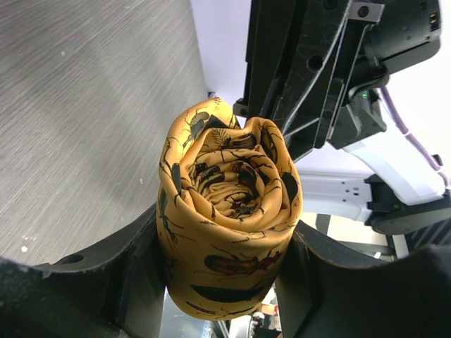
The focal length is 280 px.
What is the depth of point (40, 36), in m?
0.226
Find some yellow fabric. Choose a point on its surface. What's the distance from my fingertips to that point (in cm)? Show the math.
Where the fingertips would meet: at (219, 204), depth ≈ 14.9 cm
Yellow fabric: at (229, 208), depth ≈ 11.2 cm
Ahead = object depth - fingertip depth = 11.2 - 14.9 = -3.7 cm
Right of the fingertips ≈ 0.5 cm
Down from the fingertips ≈ -0.3 cm
Straight-line distance = sqrt(ahead^2 + right^2 + down^2) = sqrt((-3.7)^2 + 0.5^2 + (-0.3)^2) = 3.7 cm
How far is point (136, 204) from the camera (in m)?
0.388
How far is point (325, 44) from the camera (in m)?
0.153
